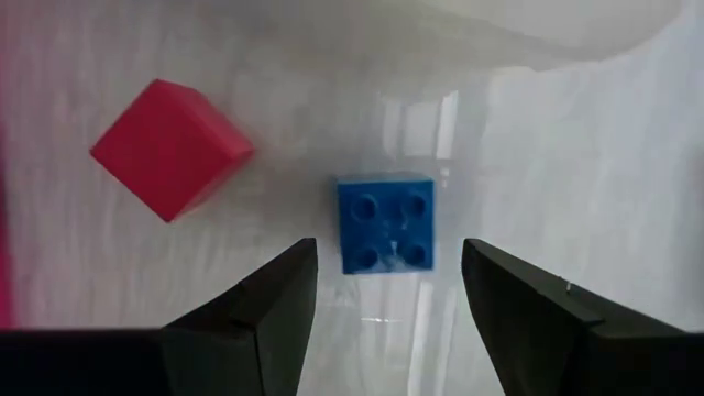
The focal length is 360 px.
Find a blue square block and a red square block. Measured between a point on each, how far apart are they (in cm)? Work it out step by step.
Blue square block: pixel (387, 201), depth ~ 12.2 cm
Red square block: pixel (172, 149), depth ~ 10.7 cm
Difference across the image ~ 6.8 cm
Depth difference = 12.2 - 10.7 = 1.5 cm
Total distance = sqrt(difference across the image**2 + depth difference**2) = sqrt(6.8**2 + 1.5**2) = 7.0 cm
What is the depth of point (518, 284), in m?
0.08
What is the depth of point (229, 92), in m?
0.13
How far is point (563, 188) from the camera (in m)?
0.14
